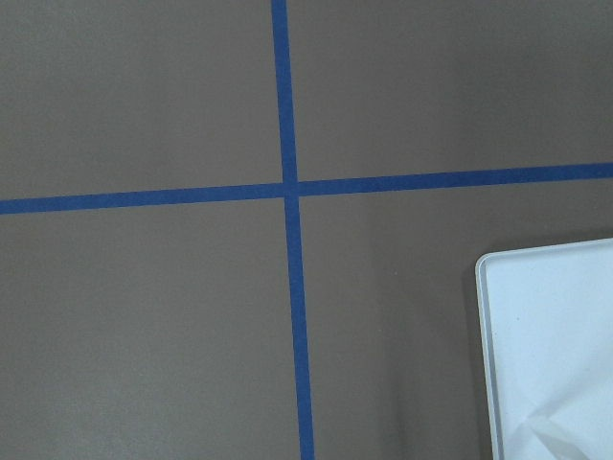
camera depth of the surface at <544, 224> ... 29.4 centimeters
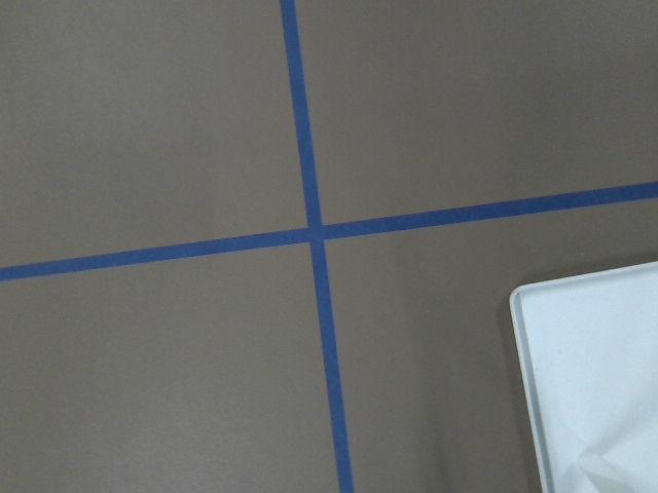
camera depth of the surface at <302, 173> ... 32.4 centimeters
